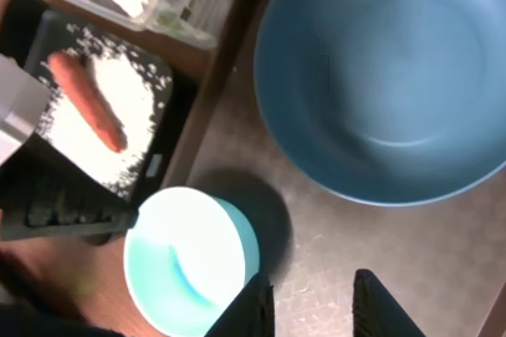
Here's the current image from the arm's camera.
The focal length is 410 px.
Operator: Moving the round blue plate at x=408, y=60 away from the photo's centre by pushing: which side is the pusher on, right or left?
Robot: left
Operator: Which direction of camera yaw, left or right, would bring the carrot at x=83, y=97 closer to the middle of the image?
Robot: left
